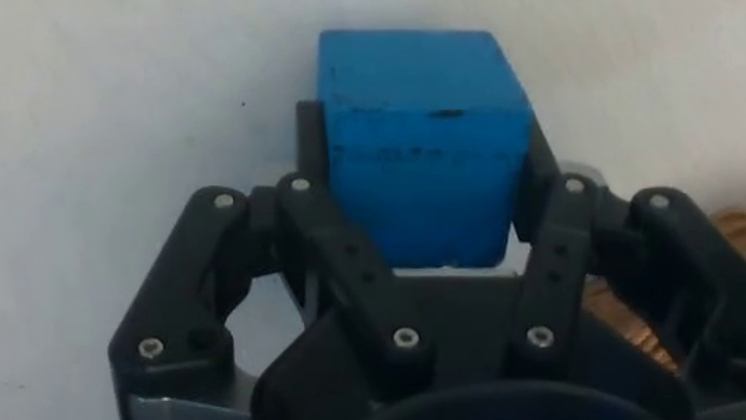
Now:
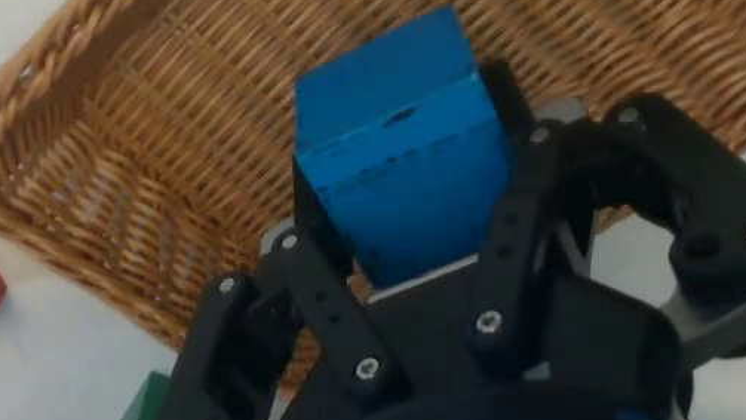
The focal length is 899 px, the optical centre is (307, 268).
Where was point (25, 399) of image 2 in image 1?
out of view
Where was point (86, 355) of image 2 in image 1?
out of view
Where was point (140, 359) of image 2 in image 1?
out of view
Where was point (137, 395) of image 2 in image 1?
out of view
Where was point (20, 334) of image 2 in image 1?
out of view
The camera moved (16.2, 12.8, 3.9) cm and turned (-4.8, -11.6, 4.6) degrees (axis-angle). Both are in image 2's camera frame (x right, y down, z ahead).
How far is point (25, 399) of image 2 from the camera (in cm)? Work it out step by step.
Match in image 1: out of view, so can't triangulate
Estimated depth ≈ 49.4 cm
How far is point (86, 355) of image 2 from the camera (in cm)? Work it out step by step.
Match in image 1: out of view, so can't triangulate
Estimated depth ≈ 47.1 cm
